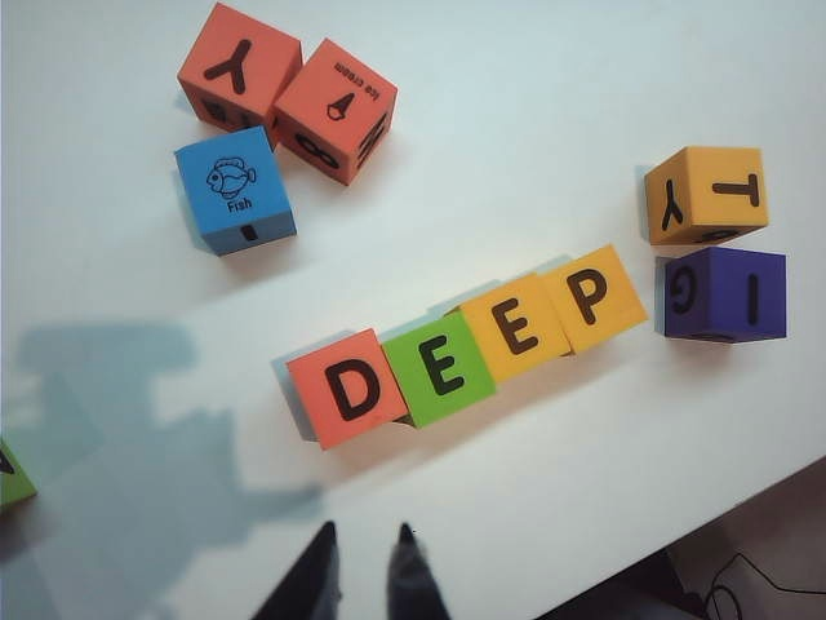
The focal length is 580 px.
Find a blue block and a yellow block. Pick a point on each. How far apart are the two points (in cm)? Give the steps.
Blue block: pixel (230, 175), depth ~ 31.8 cm
Yellow block: pixel (598, 304), depth ~ 34.0 cm
Difference across the image ~ 21.7 cm
Depth difference = 34.0 - 31.8 = 2.2 cm
Total distance = sqrt(difference across the image**2 + depth difference**2) = sqrt(21.7**2 + 2.2**2) = 21.8 cm
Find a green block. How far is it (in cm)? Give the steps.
Location: (436, 362)
Edges: (420, 327), (457, 410)
Apparent span = sqrt((457 - 420)**2 + (410 - 327)**2) = 91 px
Real span ~ 5.0 cm
Distance = focal length * real span / apparent span = 580 * 5.0 / 91 = 31.9 cm
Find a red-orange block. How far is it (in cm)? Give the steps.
Location: (345, 381)
Edges: (329, 345), (366, 431)
Apparent span = sqrt((366 - 329)**2 + (431 - 345)**2) = 94 px
Real span ~ 5.0 cm
Distance = focal length * real span / apparent span = 580 * 5.0 / 94 = 30.9 cm
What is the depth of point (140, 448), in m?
0.341
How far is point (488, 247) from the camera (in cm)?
38.7
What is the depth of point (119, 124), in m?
0.363
